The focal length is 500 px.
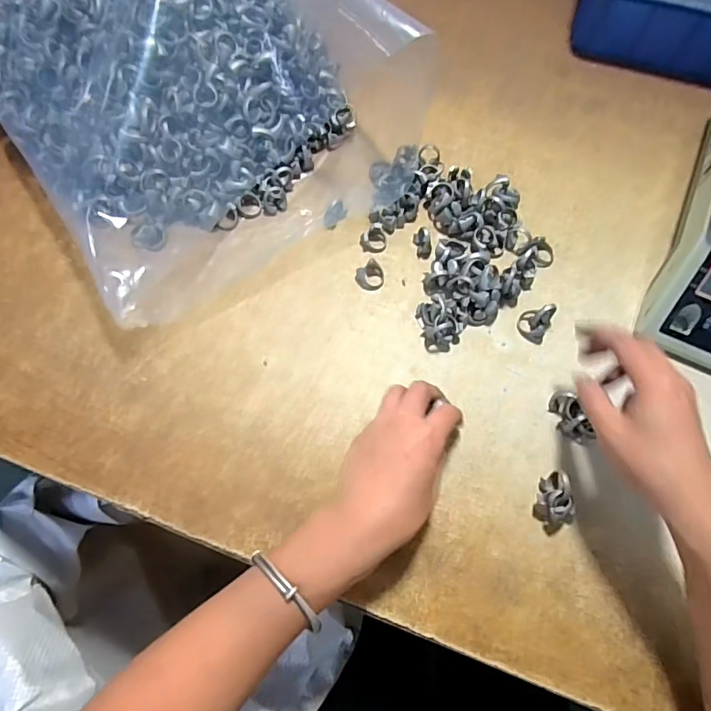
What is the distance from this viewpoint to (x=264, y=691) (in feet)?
1.43

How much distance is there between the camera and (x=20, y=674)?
0.42 metres

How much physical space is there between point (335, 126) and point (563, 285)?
27.2 centimetres

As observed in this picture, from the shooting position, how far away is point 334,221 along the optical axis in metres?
0.47

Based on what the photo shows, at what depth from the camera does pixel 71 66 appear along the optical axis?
0.45m

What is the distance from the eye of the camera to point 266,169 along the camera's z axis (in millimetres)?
468

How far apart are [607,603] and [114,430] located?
0.38 metres

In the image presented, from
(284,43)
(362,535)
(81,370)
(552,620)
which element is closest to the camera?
(362,535)

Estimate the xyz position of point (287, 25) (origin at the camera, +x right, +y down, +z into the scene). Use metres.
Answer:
(-0.068, -0.329, 0.499)

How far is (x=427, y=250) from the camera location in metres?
0.46

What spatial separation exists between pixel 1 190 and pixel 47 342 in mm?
175

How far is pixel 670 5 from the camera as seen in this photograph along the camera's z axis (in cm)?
51.1

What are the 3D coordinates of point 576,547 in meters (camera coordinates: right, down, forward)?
(0.161, 0.140, 0.365)

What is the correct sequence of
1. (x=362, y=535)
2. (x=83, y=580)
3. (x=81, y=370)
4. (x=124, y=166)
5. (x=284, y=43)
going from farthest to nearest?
(x=83, y=580) → (x=284, y=43) → (x=124, y=166) → (x=81, y=370) → (x=362, y=535)

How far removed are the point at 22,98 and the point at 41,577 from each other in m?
0.46

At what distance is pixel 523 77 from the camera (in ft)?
1.83

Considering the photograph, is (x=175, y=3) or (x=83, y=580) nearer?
(x=175, y=3)

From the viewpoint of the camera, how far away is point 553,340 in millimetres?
431

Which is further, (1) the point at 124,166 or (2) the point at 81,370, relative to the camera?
(1) the point at 124,166

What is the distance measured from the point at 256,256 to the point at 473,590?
0.32 meters

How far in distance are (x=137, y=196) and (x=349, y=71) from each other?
0.799 feet

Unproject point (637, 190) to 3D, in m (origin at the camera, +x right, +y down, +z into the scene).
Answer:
(0.282, -0.165, 0.501)

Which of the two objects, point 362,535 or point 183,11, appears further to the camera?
point 183,11
